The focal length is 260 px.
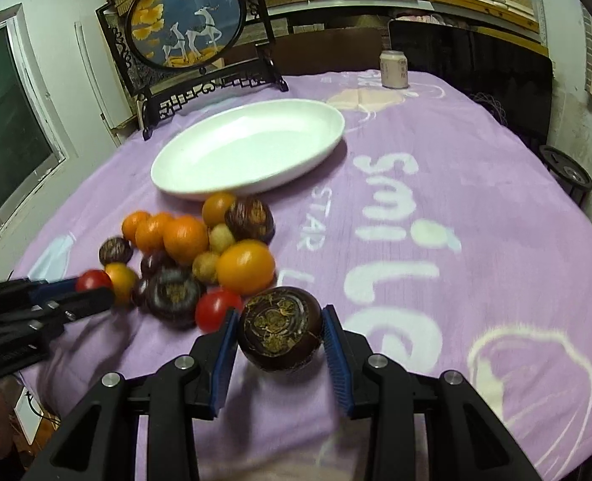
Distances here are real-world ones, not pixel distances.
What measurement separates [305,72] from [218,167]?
1.099m

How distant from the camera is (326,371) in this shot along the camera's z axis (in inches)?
5.09

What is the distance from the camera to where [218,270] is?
16.6 centimetres

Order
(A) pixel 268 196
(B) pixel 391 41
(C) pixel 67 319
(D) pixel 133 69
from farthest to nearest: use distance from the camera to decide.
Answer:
1. (B) pixel 391 41
2. (D) pixel 133 69
3. (A) pixel 268 196
4. (C) pixel 67 319

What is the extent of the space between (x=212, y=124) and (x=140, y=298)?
320mm

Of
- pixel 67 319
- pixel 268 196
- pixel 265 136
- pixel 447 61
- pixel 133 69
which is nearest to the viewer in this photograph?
pixel 67 319

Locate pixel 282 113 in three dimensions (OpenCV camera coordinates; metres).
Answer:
(-0.019, -0.203, 0.378)

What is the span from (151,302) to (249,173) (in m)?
0.184

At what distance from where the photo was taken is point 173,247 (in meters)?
0.187

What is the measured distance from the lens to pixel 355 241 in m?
0.194

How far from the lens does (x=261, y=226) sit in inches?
7.78

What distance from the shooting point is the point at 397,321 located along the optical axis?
0.144 m

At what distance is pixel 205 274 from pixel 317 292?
0.080 metres

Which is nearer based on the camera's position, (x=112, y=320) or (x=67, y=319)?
(x=67, y=319)

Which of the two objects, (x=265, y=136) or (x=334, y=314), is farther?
(x=265, y=136)

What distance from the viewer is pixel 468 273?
153 millimetres

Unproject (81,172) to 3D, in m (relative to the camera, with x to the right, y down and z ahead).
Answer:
(-1.181, -0.395, 1.032)

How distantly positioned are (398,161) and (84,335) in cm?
36.2

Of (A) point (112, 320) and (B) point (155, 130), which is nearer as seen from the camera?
(A) point (112, 320)

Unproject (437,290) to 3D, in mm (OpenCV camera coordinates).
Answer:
(94, 32, 151)

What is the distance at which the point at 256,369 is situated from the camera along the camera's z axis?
0.136 m

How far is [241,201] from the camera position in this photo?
0.200 metres

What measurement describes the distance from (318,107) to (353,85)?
0.898ft
